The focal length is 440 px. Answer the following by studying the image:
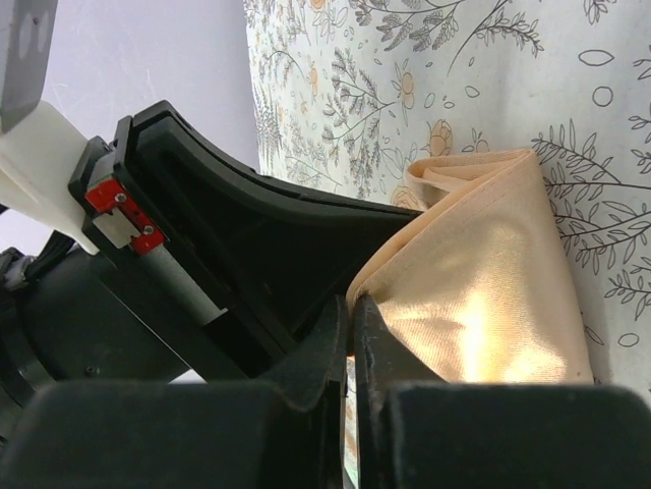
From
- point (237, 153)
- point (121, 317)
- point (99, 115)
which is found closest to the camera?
point (121, 317)

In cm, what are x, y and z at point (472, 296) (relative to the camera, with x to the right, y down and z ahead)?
(5.0, 1.8, 14.6)

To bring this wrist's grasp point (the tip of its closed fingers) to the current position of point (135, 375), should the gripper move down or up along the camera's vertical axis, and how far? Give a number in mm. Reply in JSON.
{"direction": "down", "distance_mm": 20}

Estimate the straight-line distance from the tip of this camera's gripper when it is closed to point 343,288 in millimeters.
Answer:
13

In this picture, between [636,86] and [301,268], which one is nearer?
[636,86]

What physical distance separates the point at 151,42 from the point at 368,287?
1.701 feet

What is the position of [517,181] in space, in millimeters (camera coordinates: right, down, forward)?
(61, -20, 136)

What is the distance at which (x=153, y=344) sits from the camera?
135mm

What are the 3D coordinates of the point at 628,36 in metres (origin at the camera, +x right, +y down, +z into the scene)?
(0.080, -0.055, 0.111)

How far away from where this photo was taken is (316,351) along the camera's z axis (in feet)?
0.307

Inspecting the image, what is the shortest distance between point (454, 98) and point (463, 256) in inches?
3.13

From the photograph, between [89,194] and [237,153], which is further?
[237,153]

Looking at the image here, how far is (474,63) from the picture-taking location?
0.168 meters

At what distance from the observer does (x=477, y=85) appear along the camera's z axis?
6.64 inches

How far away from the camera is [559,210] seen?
14.3 centimetres

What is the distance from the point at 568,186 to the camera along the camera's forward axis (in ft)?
0.451

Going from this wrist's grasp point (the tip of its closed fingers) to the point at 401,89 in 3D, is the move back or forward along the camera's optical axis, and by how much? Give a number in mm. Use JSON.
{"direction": "forward", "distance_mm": 74}

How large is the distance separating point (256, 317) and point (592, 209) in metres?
0.110

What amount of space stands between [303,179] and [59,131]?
0.958 feet

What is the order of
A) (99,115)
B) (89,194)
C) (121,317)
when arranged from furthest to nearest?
(99,115) > (121,317) > (89,194)

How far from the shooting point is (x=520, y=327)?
0.464 feet

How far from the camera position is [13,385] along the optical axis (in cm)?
13.0

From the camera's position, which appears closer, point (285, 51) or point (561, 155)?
point (561, 155)

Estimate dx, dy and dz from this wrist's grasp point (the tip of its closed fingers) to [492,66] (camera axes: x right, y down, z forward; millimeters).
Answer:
(53, -86, 10)

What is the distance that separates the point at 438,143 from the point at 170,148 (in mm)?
125

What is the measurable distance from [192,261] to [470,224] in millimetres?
83

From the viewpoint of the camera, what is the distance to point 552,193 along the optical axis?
144 mm
